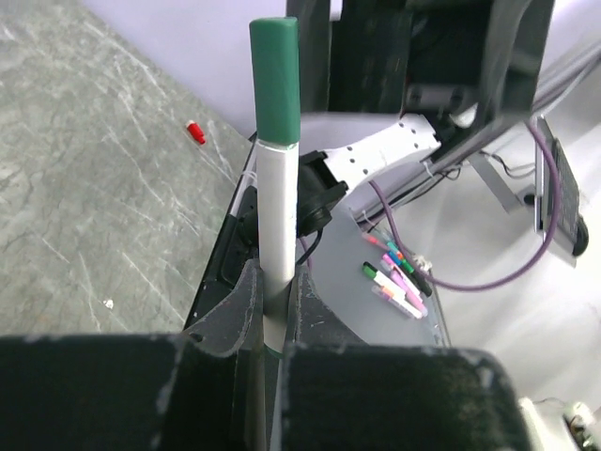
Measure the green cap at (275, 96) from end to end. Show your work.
True size: about 2.9 cm
Opposite edges: (273, 18), (277, 143)
Size in the image = sqrt((277 - 273)^2 + (143 - 18)^2) = 125 px
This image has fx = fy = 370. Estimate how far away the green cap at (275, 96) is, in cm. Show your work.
Distance = focal length * true size / size in the image = 370 * 2.9 / 125 = 8.6 cm
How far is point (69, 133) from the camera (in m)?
0.401
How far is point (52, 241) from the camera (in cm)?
32.1
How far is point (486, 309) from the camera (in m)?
1.146
